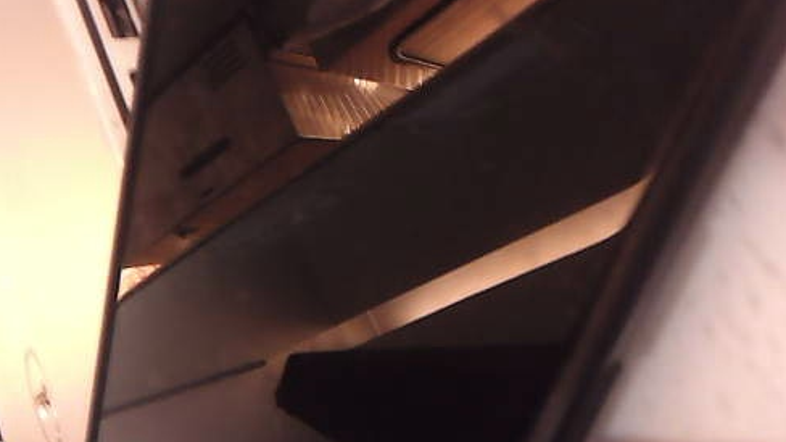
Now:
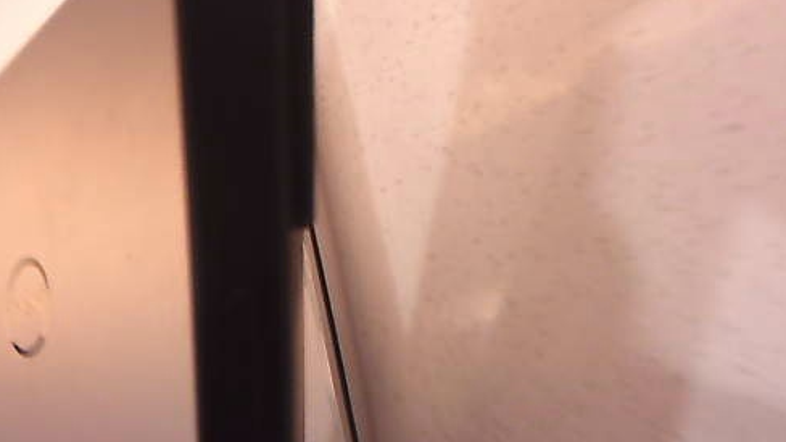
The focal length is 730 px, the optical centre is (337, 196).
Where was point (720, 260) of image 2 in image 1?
[752, 340]
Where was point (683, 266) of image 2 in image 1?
[683, 353]
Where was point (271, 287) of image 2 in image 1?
moved
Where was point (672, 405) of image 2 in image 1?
out of view
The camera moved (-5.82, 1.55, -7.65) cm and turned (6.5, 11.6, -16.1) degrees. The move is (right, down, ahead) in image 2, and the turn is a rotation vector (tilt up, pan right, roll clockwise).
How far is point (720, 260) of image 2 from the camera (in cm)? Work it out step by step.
Match in image 1: (752, 340)
Lens distortion: small
Without the rotation = (752, 340) rotated by (-6.5, -11.6, 16.1) degrees = (524, 498)
Disparity in y = 498 - 260 = 238 px
Pixels from centre = 498 - 196 = 302 px
Depth = (focal length · move down - pixels from centre · move ahead) / disparity = (730 · 1.55 - 302 · (-7.65)) / 238 = (1131.5 - (-2310.3)) / 238 = 3441.8 / 238 = 14.5 cm
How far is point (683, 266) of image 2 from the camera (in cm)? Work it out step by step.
Match in image 1: (683, 353)
Lens distortion: small
Without the rotation = (683, 353) rotated by (-6.5, -11.6, 16.1) degrees = (461, 496)
Disparity in y = 496 - 266 = 230 px
Pixels from centre = 496 - 196 = 300 px
Depth = (focal length · move down - pixels from centre · move ahead) / disparity = (730 · 1.55 - 300 · (-7.65)) / 230 = (1131.5 - (-2295)) / 230 = 3426.5 / 230 = 14.9 cm
